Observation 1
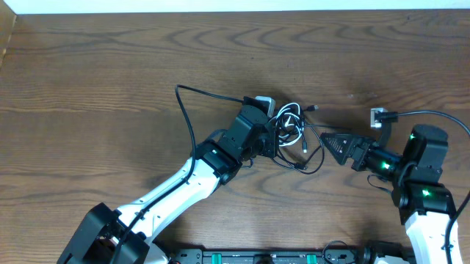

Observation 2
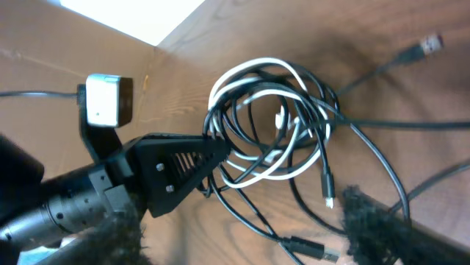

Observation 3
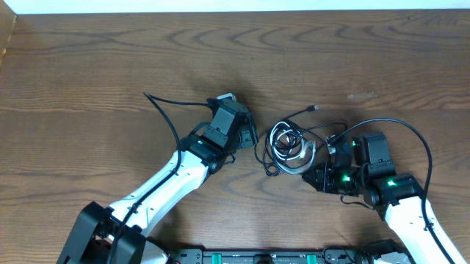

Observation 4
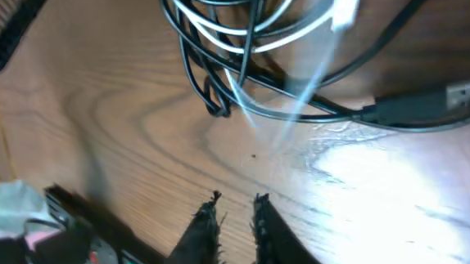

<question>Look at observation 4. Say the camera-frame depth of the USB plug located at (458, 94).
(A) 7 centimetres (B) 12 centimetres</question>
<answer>B</answer>
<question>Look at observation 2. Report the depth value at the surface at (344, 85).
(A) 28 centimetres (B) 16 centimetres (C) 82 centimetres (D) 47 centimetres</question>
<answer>A</answer>
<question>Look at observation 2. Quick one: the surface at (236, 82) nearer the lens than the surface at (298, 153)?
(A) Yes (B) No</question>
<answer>A</answer>
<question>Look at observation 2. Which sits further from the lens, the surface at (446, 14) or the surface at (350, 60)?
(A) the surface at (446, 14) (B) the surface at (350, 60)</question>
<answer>B</answer>
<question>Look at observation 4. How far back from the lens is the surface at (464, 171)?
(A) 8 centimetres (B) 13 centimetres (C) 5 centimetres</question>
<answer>B</answer>
